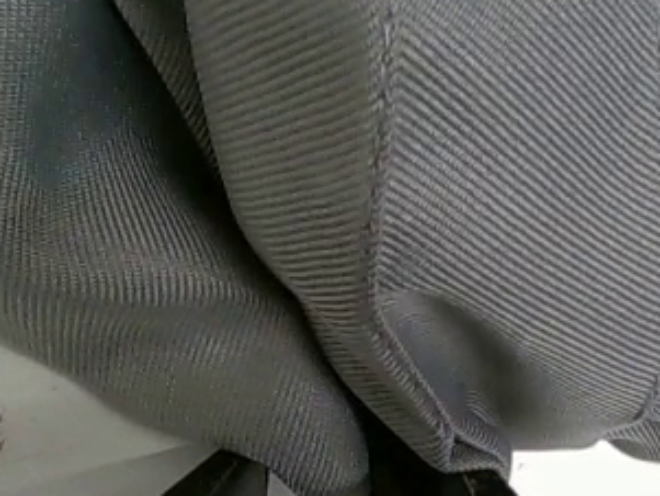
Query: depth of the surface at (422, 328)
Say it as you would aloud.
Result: Eleven centimetres.
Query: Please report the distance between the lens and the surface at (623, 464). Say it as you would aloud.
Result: Twenty-one centimetres.
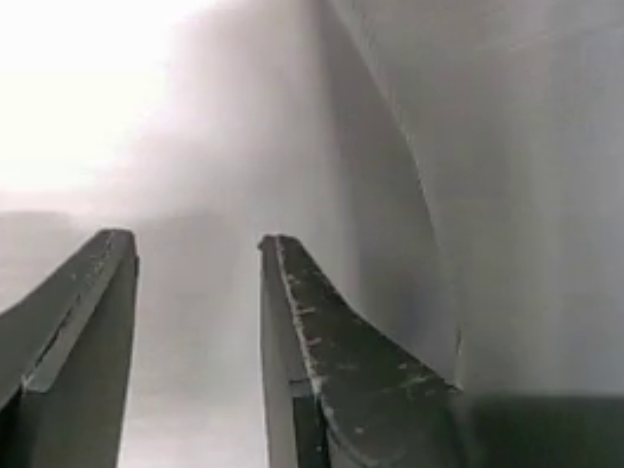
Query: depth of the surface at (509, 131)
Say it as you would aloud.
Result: Nineteen centimetres.
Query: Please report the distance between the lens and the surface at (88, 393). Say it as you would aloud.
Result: Nine centimetres.
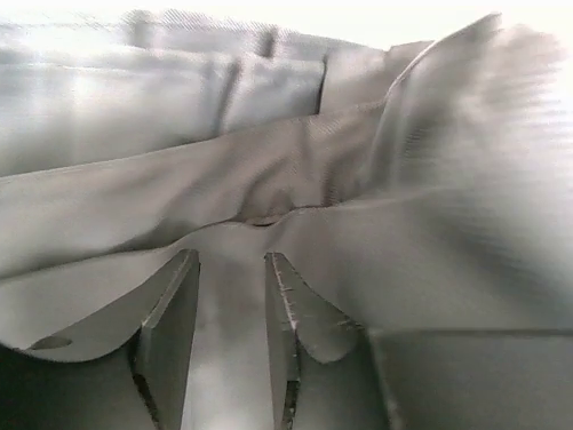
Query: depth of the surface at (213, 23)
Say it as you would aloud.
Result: Seventeen centimetres.
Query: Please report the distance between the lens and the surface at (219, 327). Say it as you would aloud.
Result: Eighteen centimetres.
